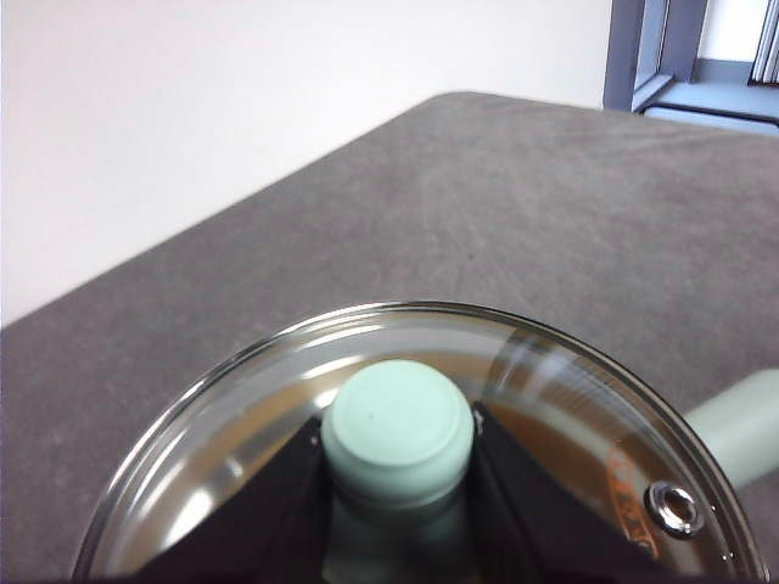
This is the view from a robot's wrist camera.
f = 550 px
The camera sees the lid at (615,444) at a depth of 15.1 cm.
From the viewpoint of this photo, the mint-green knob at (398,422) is 10.6 cm away.
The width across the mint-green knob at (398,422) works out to 2.8 cm.
